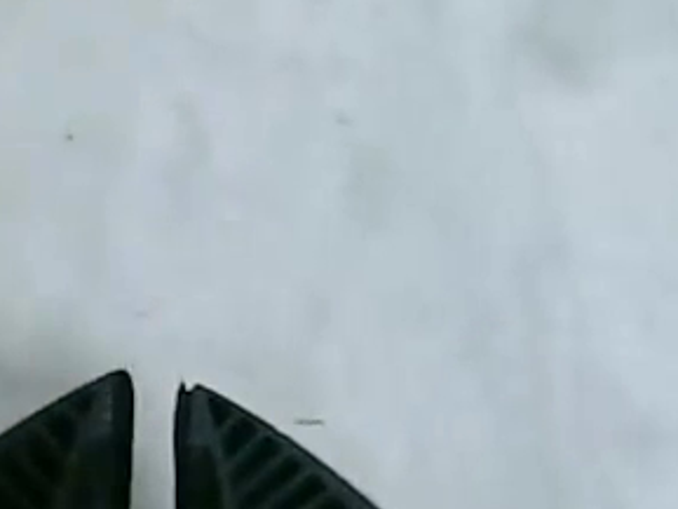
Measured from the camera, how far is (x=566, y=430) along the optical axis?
17.8cm

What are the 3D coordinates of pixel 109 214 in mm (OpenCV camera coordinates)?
(-37, -7, 167)

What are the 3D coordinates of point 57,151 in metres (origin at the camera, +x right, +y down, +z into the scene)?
(-0.045, -0.017, 0.167)

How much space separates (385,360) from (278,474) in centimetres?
5.9

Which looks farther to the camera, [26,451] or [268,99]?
[268,99]

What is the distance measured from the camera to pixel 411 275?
0.176m

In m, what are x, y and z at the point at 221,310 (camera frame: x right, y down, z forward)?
(-0.019, 0.009, 0.169)

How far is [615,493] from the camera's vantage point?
0.178m

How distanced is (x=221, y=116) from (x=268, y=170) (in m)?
0.012

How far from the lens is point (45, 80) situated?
0.168 metres

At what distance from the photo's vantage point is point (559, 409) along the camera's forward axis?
0.584 feet

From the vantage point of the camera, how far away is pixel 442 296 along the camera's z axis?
0.580 ft

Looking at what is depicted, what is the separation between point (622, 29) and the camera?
189 mm

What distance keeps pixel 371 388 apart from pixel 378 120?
4.4 cm

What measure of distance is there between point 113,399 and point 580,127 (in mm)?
97

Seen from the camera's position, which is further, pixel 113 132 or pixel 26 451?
pixel 113 132

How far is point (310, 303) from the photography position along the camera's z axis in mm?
172

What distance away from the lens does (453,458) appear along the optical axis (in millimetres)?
173

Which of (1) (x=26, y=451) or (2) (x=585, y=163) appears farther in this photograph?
(2) (x=585, y=163)

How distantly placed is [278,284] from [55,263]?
36mm
